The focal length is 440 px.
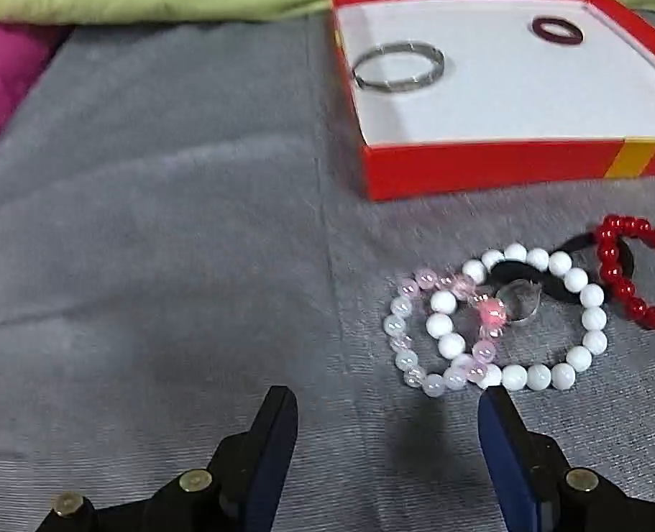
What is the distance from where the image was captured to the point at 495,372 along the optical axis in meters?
0.14

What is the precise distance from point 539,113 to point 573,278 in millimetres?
129

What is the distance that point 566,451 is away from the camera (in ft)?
0.42

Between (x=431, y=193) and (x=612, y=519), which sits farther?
(x=431, y=193)

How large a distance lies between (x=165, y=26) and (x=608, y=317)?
47.1 centimetres

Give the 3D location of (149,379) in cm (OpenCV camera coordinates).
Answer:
(-7.4, 4.5, 16.6)

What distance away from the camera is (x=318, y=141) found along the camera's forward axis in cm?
24.7

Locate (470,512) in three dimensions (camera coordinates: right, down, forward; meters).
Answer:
(0.045, 0.081, 0.124)

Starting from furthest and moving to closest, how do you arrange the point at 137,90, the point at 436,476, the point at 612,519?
the point at 137,90 → the point at 436,476 → the point at 612,519

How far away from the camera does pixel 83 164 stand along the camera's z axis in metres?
0.27

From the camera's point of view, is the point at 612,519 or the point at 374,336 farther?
the point at 374,336

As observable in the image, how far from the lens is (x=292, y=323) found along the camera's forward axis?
17.4 centimetres

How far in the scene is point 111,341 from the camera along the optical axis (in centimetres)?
18.0

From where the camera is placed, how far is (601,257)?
0.516 feet

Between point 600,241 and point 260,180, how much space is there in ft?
0.56

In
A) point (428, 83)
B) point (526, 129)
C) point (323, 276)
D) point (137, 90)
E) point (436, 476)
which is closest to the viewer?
point (436, 476)

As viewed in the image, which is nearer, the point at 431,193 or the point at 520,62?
the point at 431,193

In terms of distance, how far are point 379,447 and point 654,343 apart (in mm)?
118

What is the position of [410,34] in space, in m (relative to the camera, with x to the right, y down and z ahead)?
(0.061, -0.184, 0.311)

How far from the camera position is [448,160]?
7.35 inches

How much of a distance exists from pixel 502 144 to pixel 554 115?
0.09 meters

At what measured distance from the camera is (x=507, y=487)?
0.08 meters

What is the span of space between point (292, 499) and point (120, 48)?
0.45 meters
